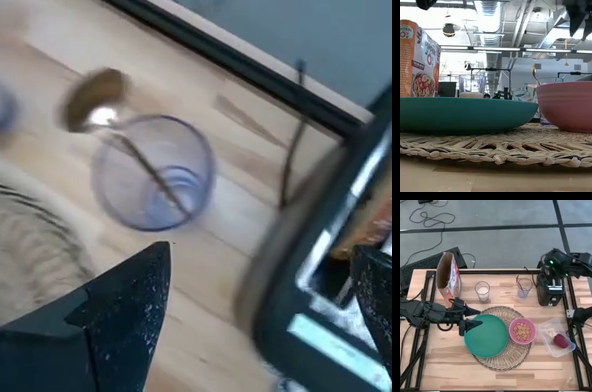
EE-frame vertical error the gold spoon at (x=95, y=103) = 0.034 m up.
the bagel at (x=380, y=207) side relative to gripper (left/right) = Right.
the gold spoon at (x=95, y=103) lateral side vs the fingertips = Left.
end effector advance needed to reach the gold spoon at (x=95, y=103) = 0.129 m.
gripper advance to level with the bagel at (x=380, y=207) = 0.130 m.
